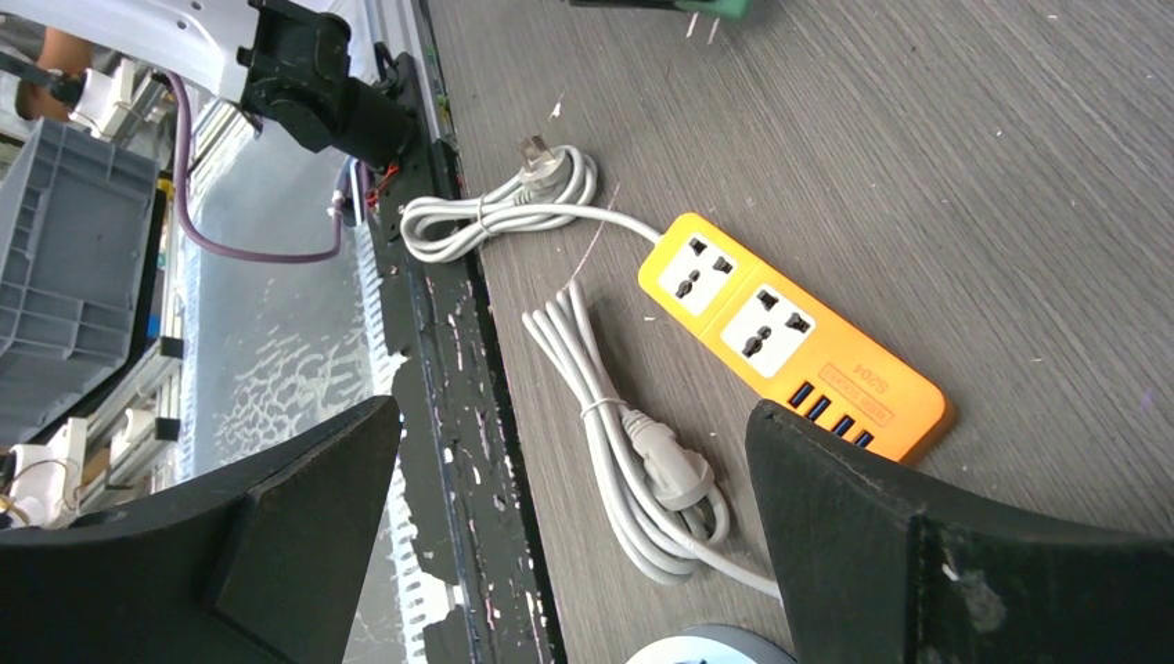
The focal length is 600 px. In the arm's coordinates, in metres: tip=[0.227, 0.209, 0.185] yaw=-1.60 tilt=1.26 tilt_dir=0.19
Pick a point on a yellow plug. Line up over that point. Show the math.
Yellow plug: at (813, 365)
Spot straight below the gripper: (781, 471)
Offset right in the image ≈ 0.028 m
Offset up in the image ≈ 0.040 m
Image right, in the arm's axes = (cos(yaw), sin(yaw)) = (cos(-1.60), sin(-1.60)) = (-0.029, -1.000)
Image up, in the arm's axes = (-sin(yaw), cos(yaw)) = (1.000, -0.029)
Move = offset right × image right + offset up × image up = 0.028 × (-0.029, -1.000) + 0.040 × (1.000, -0.029) = (0.039, -0.029) m
New position = tip + move = (0.227, 0.209) + (0.039, -0.029) = (0.266, 0.180) m
Length of the move = √(0.039² + (-0.029)²) = 0.049 m
Lined up to begin with (within 0.02 m)? 0.049 ≥ 0.02, so no
